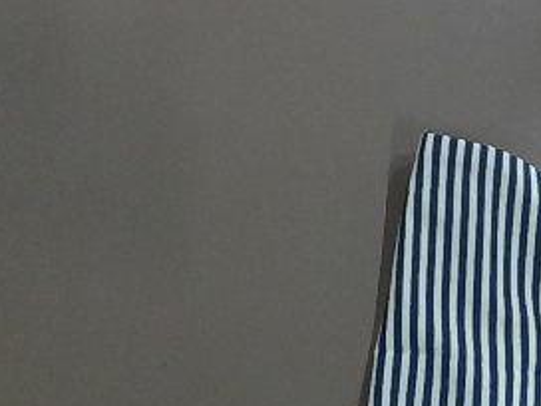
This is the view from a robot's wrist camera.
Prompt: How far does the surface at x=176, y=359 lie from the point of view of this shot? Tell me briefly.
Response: I'd estimate 13.6 inches.

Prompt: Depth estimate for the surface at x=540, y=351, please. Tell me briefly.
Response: About 13.9 inches from the camera.

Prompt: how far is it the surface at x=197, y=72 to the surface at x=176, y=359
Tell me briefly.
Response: Looks like 4.5 inches.

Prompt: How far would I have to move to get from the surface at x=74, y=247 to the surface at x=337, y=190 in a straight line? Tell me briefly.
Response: The distance is about 4.0 inches.

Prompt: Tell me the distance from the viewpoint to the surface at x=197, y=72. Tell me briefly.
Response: The depth is 15.0 inches.

